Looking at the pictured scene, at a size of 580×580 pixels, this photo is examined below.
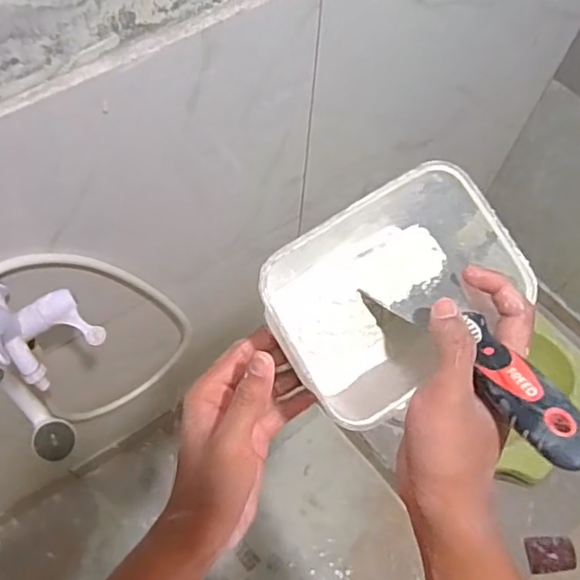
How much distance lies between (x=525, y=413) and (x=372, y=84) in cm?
62.7

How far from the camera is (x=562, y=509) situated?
1.36m

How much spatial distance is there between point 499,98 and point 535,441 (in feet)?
3.08

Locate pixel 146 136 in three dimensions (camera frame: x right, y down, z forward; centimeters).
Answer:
(-16.2, -17.3, 64.7)

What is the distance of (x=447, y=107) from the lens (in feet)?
3.34

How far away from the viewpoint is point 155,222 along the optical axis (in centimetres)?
77.3

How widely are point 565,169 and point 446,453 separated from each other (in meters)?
1.11

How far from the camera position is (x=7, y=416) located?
0.99 m

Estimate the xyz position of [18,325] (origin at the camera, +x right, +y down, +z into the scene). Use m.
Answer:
(-0.310, 0.040, 0.647)

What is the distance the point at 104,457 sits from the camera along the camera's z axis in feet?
4.39

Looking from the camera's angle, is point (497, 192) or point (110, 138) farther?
point (497, 192)

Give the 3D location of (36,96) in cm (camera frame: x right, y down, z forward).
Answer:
(-23.8, -18.1, 53.1)

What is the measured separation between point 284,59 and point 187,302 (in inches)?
16.91

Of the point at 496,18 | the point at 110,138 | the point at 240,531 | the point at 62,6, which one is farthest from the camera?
the point at 496,18

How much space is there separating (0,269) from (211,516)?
1.476ft

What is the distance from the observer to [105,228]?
715mm

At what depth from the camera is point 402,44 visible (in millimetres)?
810

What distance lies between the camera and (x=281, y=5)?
61.7 cm

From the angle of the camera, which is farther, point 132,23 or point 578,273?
point 578,273

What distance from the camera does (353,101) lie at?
2.753 feet

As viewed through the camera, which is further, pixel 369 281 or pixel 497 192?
pixel 497 192

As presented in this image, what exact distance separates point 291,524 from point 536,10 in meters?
1.14

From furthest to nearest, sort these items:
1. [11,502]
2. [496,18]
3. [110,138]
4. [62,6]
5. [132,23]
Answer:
[11,502], [496,18], [110,138], [132,23], [62,6]
